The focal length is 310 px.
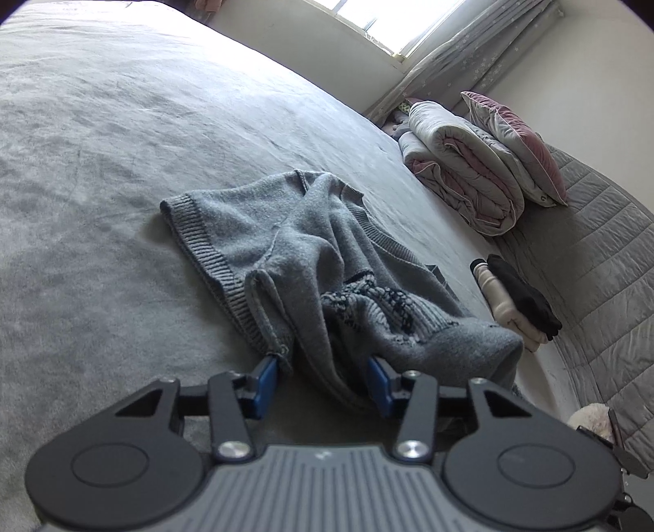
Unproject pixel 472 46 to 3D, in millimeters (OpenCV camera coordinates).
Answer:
(1135, -1833, 1558)

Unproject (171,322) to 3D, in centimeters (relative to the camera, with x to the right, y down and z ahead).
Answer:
(-7.6, 1.7, 14.1)

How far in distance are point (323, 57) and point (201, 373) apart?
2468mm

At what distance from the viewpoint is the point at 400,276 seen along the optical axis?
327mm

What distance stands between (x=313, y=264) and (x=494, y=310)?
0.464m

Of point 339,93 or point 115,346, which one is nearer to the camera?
point 115,346

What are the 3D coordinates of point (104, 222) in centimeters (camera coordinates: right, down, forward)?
(-12.8, -3.9, 14.3)

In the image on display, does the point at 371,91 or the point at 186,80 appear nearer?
the point at 186,80

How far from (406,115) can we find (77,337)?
7.248 feet

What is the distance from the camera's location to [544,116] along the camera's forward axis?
1281 millimetres

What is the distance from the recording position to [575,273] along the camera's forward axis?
0.787 meters

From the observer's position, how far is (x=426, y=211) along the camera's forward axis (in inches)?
26.16

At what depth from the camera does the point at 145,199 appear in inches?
6.90

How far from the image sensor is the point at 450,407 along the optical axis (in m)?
0.081

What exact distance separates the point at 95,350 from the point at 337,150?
1.793 ft

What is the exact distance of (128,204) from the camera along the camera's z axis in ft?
0.536

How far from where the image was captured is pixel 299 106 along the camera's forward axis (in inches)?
25.10

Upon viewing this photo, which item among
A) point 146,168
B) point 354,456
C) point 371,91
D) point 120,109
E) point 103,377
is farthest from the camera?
point 371,91

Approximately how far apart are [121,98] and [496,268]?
66.5cm

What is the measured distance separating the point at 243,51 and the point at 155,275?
1157 mm

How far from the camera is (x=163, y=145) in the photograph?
225 millimetres

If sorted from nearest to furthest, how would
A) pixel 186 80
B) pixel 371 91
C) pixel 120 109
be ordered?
1. pixel 120 109
2. pixel 186 80
3. pixel 371 91

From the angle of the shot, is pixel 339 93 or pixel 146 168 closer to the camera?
pixel 146 168
